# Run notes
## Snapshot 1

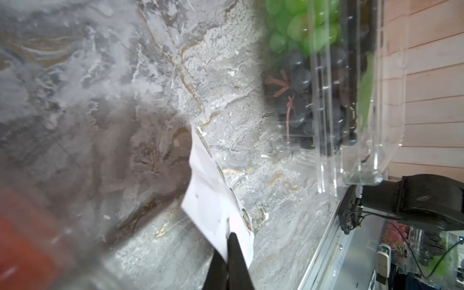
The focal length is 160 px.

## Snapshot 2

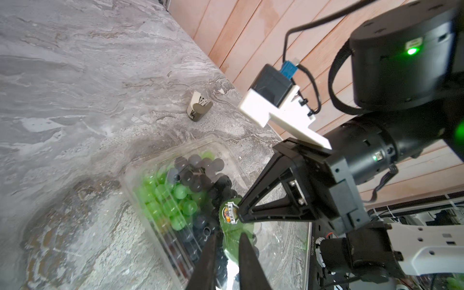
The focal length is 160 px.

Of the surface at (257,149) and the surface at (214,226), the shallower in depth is the surface at (214,226).
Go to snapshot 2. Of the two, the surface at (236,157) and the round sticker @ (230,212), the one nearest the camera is the round sticker @ (230,212).
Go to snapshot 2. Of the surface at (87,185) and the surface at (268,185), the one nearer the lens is the surface at (268,185).
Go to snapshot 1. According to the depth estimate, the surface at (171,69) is 113 mm from the camera.
